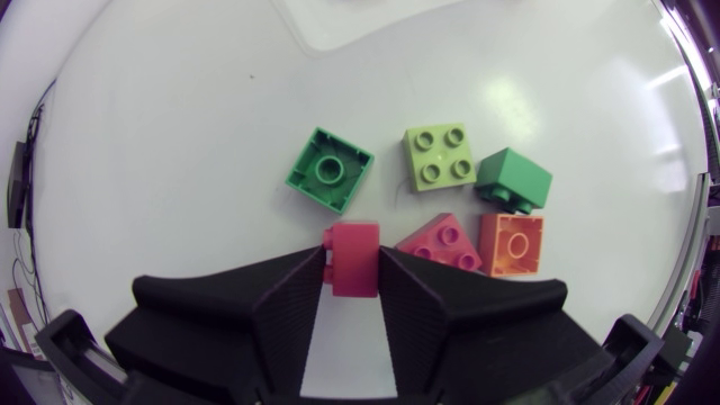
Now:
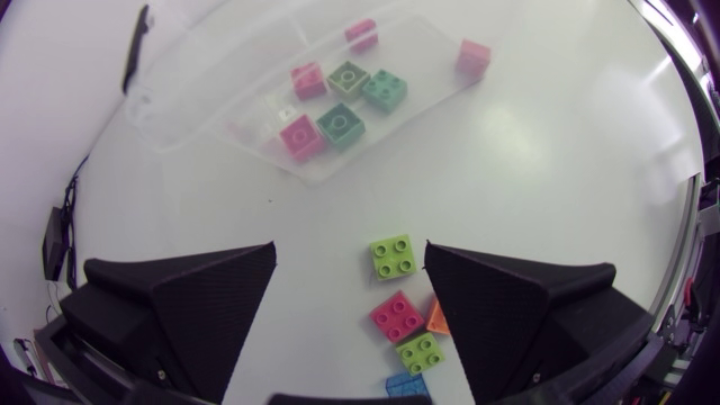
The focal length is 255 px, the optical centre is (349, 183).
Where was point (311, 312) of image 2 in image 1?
[298, 243]
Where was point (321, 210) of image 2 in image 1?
[328, 86]
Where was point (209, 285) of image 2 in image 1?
on the gripper
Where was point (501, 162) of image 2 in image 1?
[557, 72]
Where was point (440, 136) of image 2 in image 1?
[490, 25]
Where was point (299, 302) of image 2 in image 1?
[281, 226]
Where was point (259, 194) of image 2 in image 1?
[238, 67]
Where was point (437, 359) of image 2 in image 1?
hidden
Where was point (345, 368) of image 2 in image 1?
[348, 337]
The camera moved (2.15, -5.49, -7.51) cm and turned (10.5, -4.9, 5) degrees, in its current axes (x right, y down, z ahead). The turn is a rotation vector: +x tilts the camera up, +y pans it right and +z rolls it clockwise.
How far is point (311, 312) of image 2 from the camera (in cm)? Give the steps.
In image 1: (298, 243)
Lens distortion: too large to triangulate
Depth ≈ 20.6 cm
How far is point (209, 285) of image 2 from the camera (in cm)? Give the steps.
In image 1: it moves with the camera, so can't triangulate
Depth ≈ 6.0 cm
